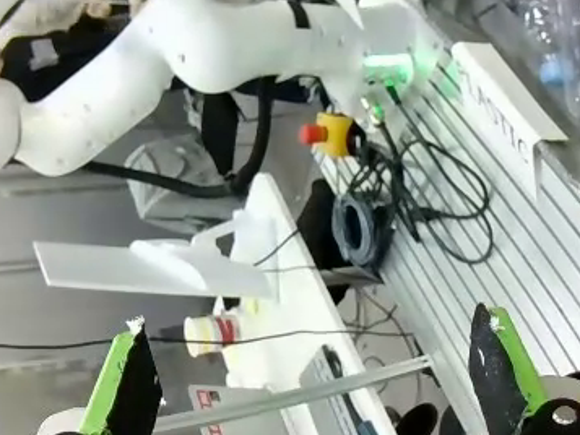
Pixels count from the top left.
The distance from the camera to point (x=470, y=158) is 80.9 centimeters.
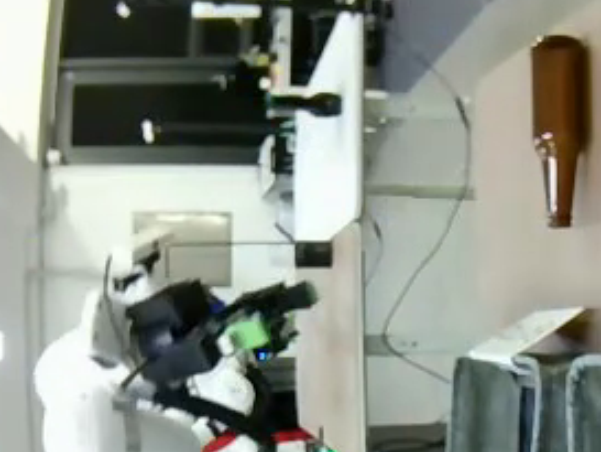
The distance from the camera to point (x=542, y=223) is 88.0 centimeters.
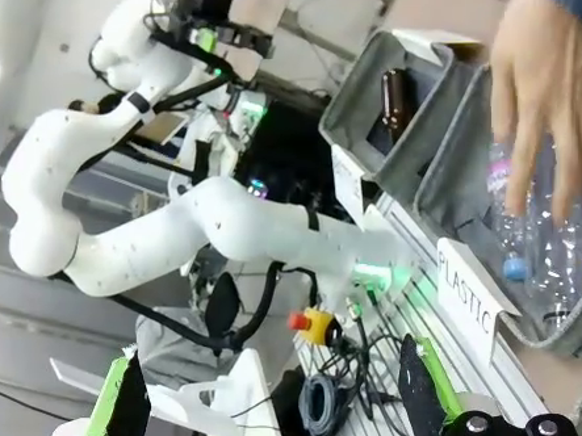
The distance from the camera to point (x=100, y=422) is 10.5 centimeters.
